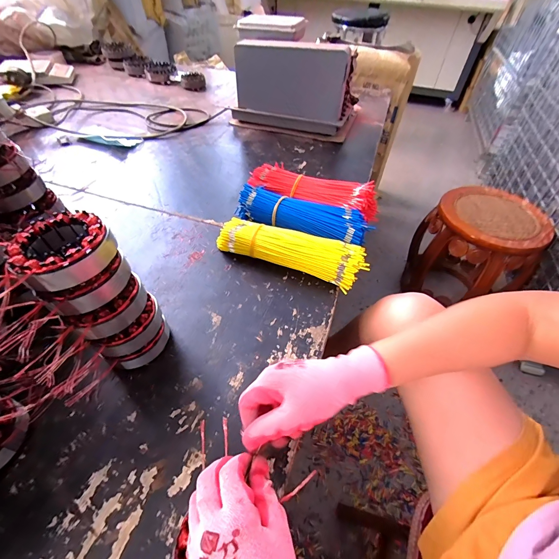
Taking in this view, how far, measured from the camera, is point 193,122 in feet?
2.903

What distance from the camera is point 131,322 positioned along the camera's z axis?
0.428 metres

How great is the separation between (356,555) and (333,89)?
3.662ft

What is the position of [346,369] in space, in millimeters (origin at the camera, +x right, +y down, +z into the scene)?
(63, 85, 282)

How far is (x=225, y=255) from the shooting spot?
53.0 centimetres

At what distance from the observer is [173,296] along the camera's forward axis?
47.2 centimetres

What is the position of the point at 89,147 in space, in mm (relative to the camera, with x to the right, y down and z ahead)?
(-487, -338, 765)

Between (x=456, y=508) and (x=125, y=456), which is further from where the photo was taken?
(x=456, y=508)

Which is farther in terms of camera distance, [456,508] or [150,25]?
[150,25]

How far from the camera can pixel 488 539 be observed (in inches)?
12.36

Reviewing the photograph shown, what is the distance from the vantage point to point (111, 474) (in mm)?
319

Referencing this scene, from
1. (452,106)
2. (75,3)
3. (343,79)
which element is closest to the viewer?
(343,79)

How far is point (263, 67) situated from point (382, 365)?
31.75 inches

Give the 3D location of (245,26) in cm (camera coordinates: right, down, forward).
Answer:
(-9.2, -68.2, 80.3)

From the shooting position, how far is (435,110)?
7.281 ft

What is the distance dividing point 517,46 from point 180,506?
2.331m

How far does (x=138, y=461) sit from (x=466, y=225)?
3.113 ft

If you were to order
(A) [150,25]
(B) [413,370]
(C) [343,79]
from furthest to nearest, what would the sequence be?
(A) [150,25] → (C) [343,79] → (B) [413,370]

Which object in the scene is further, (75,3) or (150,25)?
(150,25)

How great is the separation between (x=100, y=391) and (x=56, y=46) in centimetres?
150.6

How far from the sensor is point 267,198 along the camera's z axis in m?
0.555

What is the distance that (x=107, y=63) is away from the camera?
1.202m

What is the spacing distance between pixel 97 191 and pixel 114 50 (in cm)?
90.9
